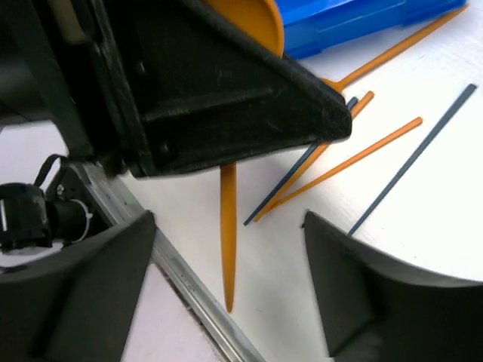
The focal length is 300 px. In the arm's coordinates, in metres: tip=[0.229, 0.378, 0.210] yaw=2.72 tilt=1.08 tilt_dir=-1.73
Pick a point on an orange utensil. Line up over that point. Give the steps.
Orange utensil: pixel (396, 50)
Spot straight below the gripper: (311, 222)
Error right in the image ≈ 0.092 m
Error up in the image ≈ 0.172 m
Image right, in the arm's axes = (cos(yaw), sin(yaw)) = (cos(2.72), sin(2.72)) = (-0.912, 0.409)
Image up, in the arm's axes = (-sin(yaw), cos(yaw)) = (-0.409, -0.912)
Move = error right · image right + error up · image up = 0.092 · (-0.912, 0.409) + 0.172 · (-0.409, -0.912) = (-0.154, -0.119) m
Goal = tip + move = (0.229, 0.378) + (-0.154, -0.119) = (0.075, 0.259) m
Distance to move = √((-0.154)² + (-0.119)²) = 0.195 m
Lined up before the move (within 0.02 m)? 0.195 ≥ 0.02, so no
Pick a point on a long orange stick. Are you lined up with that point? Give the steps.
Long orange stick: pixel (370, 94)
Spot straight below the gripper: (311, 222)
Error right in the image ≈ 0.065 m
Error up in the image ≈ 0.131 m
Image right, in the arm's axes = (cos(yaw), sin(yaw)) = (cos(2.72), sin(2.72)) = (-0.912, 0.409)
Image up, in the arm's axes = (-sin(yaw), cos(yaw)) = (-0.409, -0.912)
Move = error right · image right + error up · image up = 0.065 · (-0.912, 0.409) + 0.131 · (-0.409, -0.912) = (-0.113, -0.093) m
Goal = tip + move = (0.229, 0.378) + (-0.113, -0.093) = (0.116, 0.285) m
Distance to move = √((-0.113)² + (-0.093)²) = 0.146 m
Lined up (within 0.02 m)? 0.146 ≥ 0.02, so no
